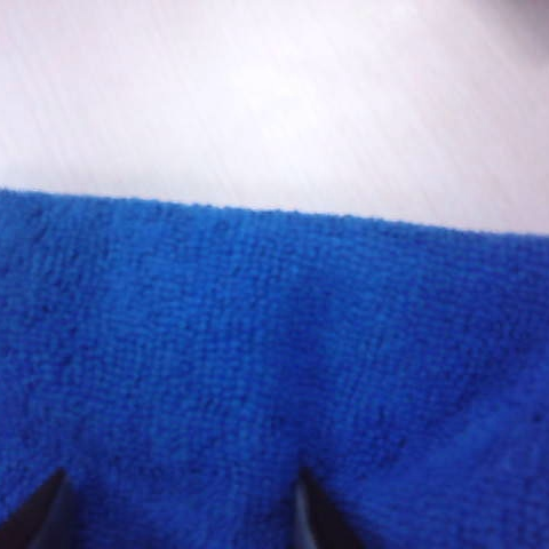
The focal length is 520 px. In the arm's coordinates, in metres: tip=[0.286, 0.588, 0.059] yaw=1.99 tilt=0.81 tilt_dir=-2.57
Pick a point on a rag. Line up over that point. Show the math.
Rag: pixel (225, 344)
Going straight down, the gripper lands at: (189, 472)
Error right in the picture ≈ 0.007 m
Error up in the picture ≈ 0.024 m
Picture right, in the arm's axes = (cos(yaw), sin(yaw)) = (cos(1.99), sin(1.99)) = (-0.407, 0.913)
Picture up, in the arm's axes = (-sin(yaw), cos(yaw)) = (-0.913, -0.407)
Move = error right × picture right + error up × picture up = 0.007 × (-0.407, 0.913) + 0.024 × (-0.913, -0.407) = (-0.025, -0.003) m
New position = tip + move = (0.286, 0.588) + (-0.025, -0.003) = (0.261, 0.585) m
Distance to move = √((-0.025)² + (-0.003)²) = 0.025 m
Lined up to begin with (within 0.02 m)? 0.025 ≥ 0.02, so no
